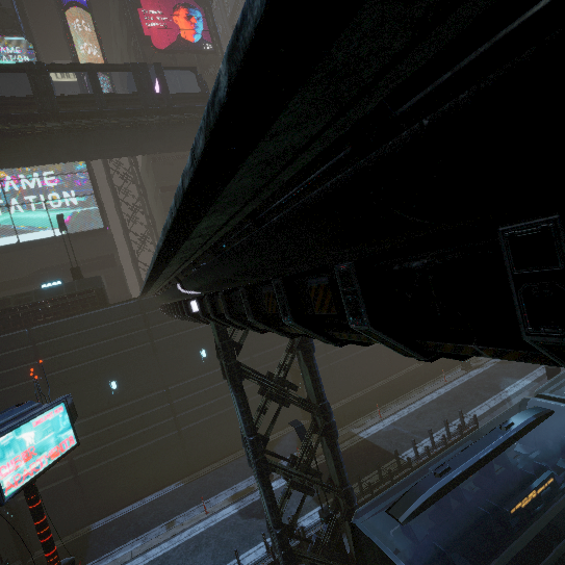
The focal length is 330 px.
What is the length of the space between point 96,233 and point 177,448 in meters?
21.0

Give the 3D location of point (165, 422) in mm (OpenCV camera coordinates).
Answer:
(-7480, 9022, 20935)

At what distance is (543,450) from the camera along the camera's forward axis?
11.0 m

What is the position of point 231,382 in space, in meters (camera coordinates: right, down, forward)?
(-1.52, 2.97, 9.73)

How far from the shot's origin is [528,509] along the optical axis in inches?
340

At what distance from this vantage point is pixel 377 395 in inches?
1009

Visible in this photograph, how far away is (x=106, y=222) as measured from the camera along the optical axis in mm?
31655

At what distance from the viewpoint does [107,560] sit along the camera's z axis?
15.7m

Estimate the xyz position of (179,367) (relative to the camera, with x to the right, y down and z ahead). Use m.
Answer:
(-6.84, 5.68, 21.76)

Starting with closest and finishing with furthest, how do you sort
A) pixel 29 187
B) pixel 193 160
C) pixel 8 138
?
1. pixel 193 160
2. pixel 8 138
3. pixel 29 187

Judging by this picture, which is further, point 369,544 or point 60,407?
point 60,407

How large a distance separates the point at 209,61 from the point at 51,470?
39474mm

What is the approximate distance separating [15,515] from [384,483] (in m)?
19.3

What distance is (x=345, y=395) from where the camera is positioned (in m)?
26.9

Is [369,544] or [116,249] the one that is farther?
[116,249]

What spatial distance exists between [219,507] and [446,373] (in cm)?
1931

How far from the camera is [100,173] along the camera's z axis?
69.7m

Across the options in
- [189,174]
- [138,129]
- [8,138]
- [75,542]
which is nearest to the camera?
[189,174]

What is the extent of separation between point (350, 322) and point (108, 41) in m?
56.1

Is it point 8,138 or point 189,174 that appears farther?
point 8,138

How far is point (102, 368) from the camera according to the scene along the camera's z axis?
64.8ft

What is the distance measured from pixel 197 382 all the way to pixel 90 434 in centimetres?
669

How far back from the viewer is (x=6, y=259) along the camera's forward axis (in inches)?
1059
